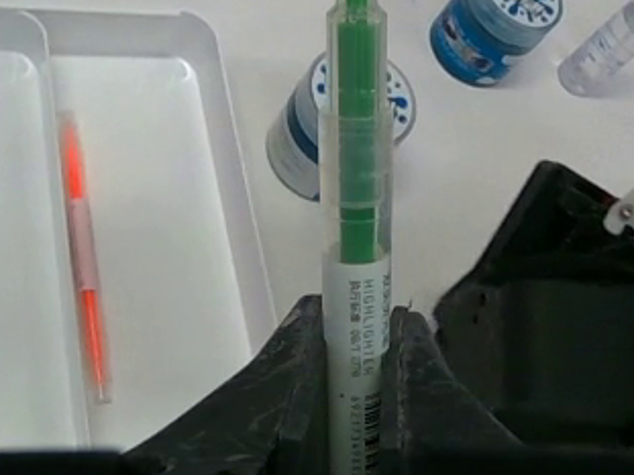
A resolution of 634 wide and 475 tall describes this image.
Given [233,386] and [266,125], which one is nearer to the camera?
[233,386]

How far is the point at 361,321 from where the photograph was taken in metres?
0.11

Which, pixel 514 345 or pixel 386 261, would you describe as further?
pixel 514 345

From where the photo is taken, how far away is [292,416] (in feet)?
0.30

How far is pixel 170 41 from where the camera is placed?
1.494 ft

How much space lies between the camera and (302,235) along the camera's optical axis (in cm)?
46.1

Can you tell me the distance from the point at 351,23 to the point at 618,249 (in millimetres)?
254

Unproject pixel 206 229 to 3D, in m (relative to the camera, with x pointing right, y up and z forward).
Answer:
(-0.058, 0.004, 0.438)

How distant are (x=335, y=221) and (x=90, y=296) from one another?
1.029 ft

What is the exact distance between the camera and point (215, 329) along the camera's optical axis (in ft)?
1.37

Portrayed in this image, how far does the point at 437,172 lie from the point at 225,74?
15.4 centimetres

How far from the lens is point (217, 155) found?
17.67 inches

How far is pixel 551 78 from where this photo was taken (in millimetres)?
584

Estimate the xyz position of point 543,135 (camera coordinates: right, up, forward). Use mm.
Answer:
(162, 73, 558)

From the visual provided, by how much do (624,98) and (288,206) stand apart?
1.008 ft

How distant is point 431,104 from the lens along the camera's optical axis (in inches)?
20.90

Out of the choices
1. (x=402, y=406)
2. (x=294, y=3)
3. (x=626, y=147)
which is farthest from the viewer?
(x=626, y=147)

